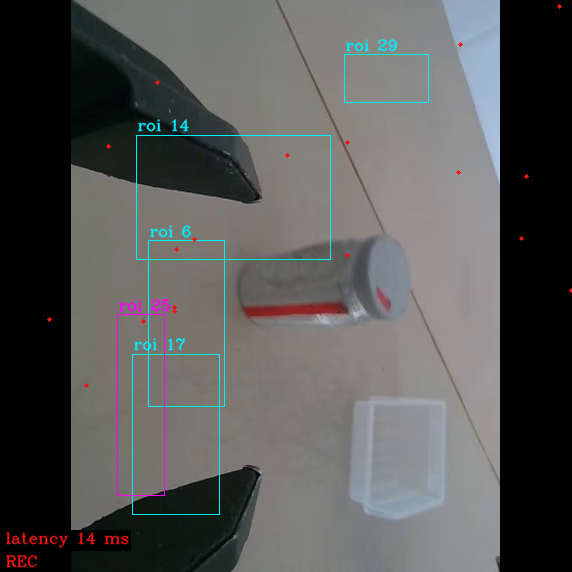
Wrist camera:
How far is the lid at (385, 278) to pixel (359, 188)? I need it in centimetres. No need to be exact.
about 19 cm
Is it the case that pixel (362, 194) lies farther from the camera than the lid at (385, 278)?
yep
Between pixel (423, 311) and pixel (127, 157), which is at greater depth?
pixel (423, 311)
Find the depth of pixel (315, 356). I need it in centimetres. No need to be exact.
about 33 cm
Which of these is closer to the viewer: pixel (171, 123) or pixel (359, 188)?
pixel (171, 123)
